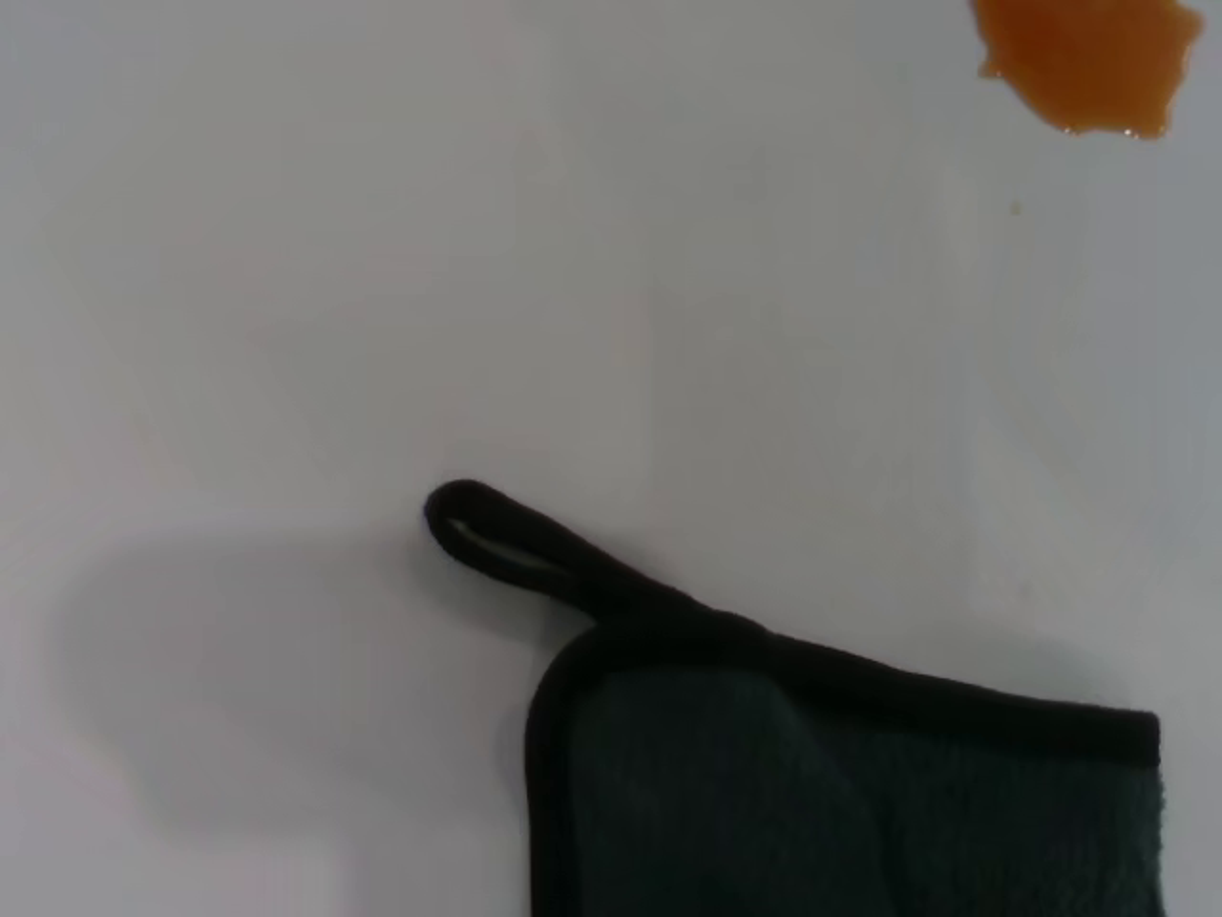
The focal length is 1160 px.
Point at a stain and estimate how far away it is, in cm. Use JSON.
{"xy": [1096, 65], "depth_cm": 24.2}
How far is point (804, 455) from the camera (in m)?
0.217
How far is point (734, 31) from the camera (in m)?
0.239
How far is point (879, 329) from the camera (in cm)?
22.4
